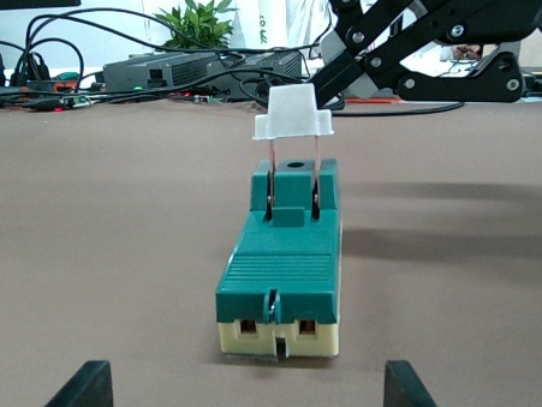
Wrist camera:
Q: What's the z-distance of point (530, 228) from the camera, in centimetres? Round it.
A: approx. 26 centimetres
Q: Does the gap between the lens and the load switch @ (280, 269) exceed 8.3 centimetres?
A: yes
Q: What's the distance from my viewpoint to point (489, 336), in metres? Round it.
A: approx. 0.18 metres
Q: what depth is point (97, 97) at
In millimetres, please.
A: approx. 739 millimetres
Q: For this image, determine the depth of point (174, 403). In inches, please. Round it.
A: approx. 6 inches
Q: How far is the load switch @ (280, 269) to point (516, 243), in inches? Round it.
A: approx. 6 inches
